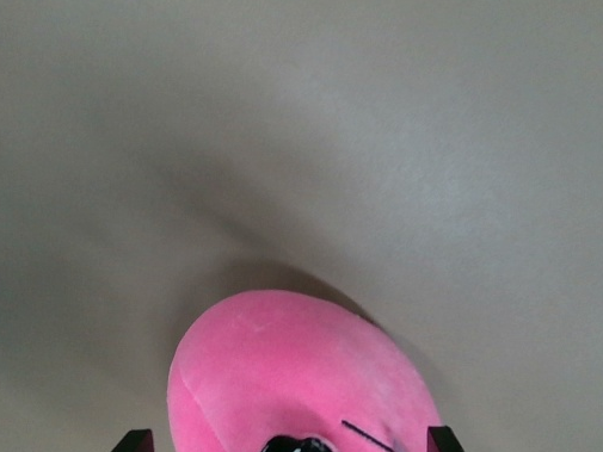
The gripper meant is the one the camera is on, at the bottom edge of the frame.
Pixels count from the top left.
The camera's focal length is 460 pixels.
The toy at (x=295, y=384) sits 55 millimetres from the gripper's fingertips.
